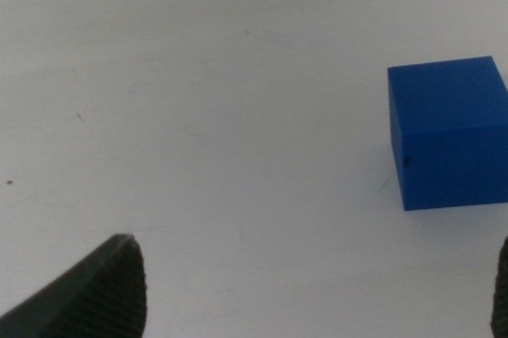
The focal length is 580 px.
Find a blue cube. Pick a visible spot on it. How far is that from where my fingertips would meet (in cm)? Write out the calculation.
Where the fingertips would meet: pixel (323, 273), depth ~ 11.9 cm
Blue cube: pixel (453, 133), depth ~ 24.9 cm
Forward = object depth - fingertip depth = 24.9 - 11.9 = 13.0 cm
Right of the fingertips ~ 6.3 cm
Down from the fingertips ~ -2.6 cm
Distance = sqrt(forward**2 + right**2 + down**2) = sqrt(13.0**2 + 6.3**2 + (-2.6)**2) = 14.7 cm
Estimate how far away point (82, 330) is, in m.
0.089
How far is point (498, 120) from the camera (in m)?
0.248
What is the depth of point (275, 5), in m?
0.460
